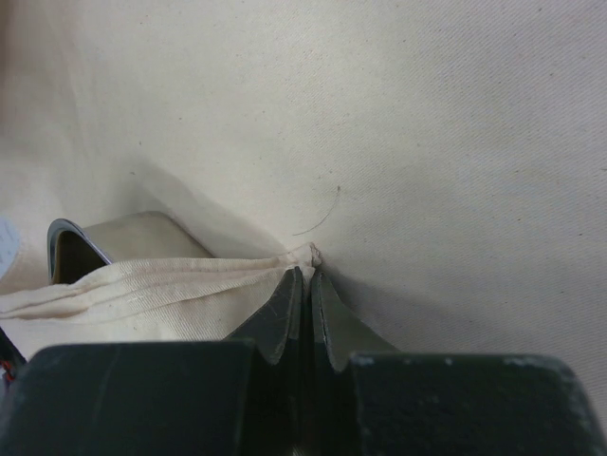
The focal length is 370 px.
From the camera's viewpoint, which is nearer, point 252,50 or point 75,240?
point 252,50

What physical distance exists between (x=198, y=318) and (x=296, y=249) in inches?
1.80

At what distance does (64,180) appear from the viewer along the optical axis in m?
0.246

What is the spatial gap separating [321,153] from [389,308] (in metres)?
0.060

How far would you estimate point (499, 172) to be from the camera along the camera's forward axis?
0.100 m

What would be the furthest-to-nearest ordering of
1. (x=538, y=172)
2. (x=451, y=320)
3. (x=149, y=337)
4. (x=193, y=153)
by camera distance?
(x=193, y=153), (x=149, y=337), (x=451, y=320), (x=538, y=172)

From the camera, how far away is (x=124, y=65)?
173mm

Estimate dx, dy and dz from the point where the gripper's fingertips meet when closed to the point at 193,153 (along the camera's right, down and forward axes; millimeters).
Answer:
(-51, -54, 16)

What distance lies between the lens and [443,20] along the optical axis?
9.6 centimetres

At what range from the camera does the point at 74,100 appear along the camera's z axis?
0.207m

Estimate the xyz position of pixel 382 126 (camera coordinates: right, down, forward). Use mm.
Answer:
(22, -33, 114)

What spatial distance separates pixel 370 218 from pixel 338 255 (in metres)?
0.020

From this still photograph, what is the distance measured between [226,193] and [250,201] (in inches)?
0.55

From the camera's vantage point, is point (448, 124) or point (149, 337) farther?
point (149, 337)

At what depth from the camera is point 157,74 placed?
0.162 m

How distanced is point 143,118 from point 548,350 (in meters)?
0.187

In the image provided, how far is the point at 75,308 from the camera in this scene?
161mm

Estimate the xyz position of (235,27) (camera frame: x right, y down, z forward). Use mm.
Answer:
(-27, -74, 132)

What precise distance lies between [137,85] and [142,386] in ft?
0.579

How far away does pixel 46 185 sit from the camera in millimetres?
263

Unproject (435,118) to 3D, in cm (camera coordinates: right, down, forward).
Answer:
(3.5, -3.2, 10.4)

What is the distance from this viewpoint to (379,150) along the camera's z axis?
11.6cm

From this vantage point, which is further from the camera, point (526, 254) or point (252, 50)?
point (252, 50)

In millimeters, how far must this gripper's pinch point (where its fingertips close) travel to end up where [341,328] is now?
63

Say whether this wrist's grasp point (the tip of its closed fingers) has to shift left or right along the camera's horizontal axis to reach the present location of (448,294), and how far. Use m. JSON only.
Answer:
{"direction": "right", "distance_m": 0.045}

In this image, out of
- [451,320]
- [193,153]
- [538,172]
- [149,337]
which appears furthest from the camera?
[193,153]

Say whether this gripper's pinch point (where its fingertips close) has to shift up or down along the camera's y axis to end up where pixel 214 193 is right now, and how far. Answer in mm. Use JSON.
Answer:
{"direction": "up", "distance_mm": 36}
